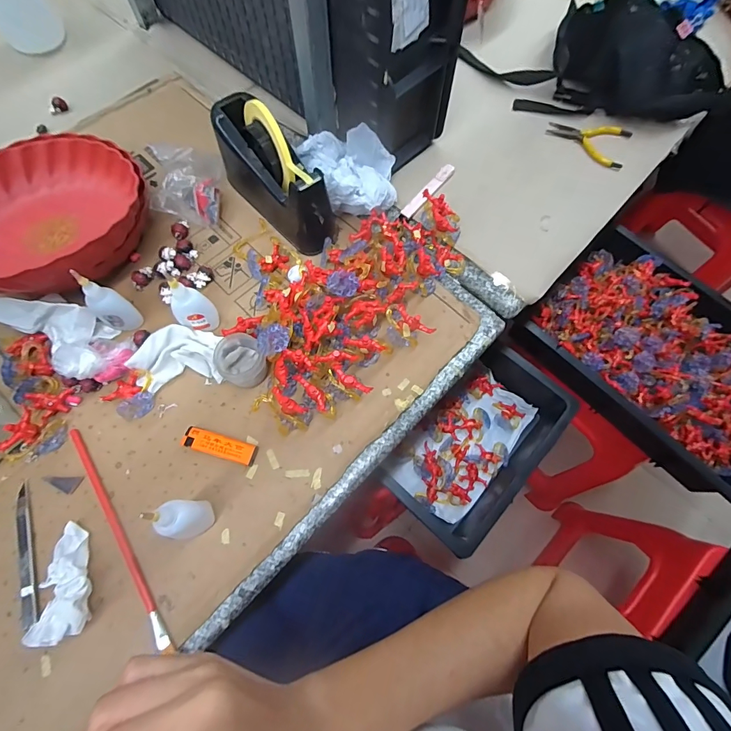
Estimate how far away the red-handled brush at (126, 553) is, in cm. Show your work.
Edge pixels: (71, 428), (169, 654)
Actual size across the line of sight ≈ 25.8 cm
Apparent size = sqrt((169 - 71)^2 + (654 - 428)^2) = 246 px
Focal length ≈ 390 px
Distance = focal length * actual size / apparent size = 390 * 25.8 / 246 = 40.9 cm
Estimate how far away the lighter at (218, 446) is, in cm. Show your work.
Edge pixels: (184, 435), (255, 456)
Actual size across the line of sight ≈ 8.1 cm
Apparent size = sqrt((255 - 184)^2 + (456 - 435)^2) = 74 px
Distance = focal length * actual size / apparent size = 390 * 8.1 / 74 = 42.7 cm
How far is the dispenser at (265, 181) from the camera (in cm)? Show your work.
Edge pixels: (213, 104), (325, 243)
Actual size across the line of sight ≈ 23.1 cm
Apparent size = sqrt((325 - 213)^2 + (243 - 104)^2) = 179 px
Distance = focal length * actual size / apparent size = 390 * 23.1 / 179 = 50.3 cm
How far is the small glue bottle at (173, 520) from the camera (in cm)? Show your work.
Edge pixels: (140, 518), (215, 520)
Actual size across the line of sight ≈ 7.0 cm
Apparent size = sqrt((215 - 140)^2 + (520 - 518)^2) = 75 px
Distance = focal length * actual size / apparent size = 390 * 7.0 / 75 = 36.4 cm
